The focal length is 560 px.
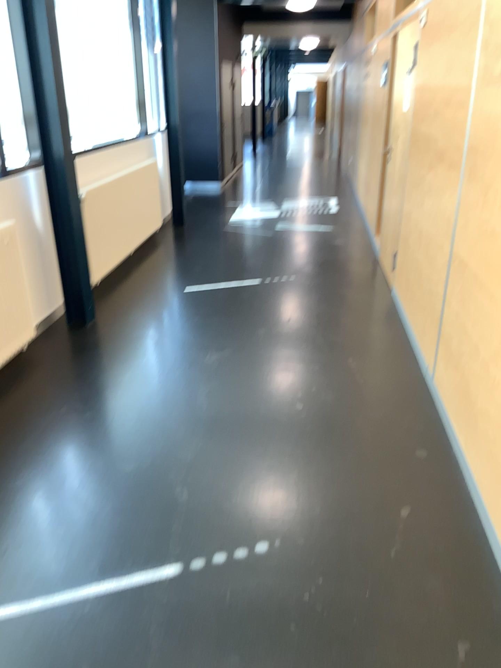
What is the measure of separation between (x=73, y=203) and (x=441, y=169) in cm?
244

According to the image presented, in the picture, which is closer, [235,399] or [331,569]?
[331,569]

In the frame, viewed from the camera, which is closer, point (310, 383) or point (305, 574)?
point (305, 574)

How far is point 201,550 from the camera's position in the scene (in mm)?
2041

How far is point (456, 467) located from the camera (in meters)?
2.44

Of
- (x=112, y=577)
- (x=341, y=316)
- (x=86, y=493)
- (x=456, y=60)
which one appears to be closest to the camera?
(x=112, y=577)

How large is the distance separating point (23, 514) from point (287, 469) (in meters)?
1.10

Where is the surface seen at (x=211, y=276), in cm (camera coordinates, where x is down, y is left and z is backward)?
(-45, 34, -499)

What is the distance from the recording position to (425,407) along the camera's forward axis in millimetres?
2947

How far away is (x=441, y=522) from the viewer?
2.17 metres

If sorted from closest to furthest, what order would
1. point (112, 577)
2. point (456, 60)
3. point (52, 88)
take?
point (112, 577) → point (456, 60) → point (52, 88)

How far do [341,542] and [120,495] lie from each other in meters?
0.92

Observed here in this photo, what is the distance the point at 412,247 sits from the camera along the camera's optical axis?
3723 millimetres

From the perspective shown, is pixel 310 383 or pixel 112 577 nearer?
pixel 112 577

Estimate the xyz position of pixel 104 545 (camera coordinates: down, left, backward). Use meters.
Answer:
(0.81, 0.54, -2.06)

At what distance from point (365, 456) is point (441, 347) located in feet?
2.30

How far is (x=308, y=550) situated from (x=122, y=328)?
2.37m

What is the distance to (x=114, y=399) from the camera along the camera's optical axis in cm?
305

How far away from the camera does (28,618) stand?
1.78 meters

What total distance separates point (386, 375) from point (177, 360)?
50.2 inches

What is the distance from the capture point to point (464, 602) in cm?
183

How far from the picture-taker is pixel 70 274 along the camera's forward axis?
3992 mm

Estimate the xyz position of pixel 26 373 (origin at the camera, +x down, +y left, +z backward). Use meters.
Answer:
(0.28, 1.35, -3.35)
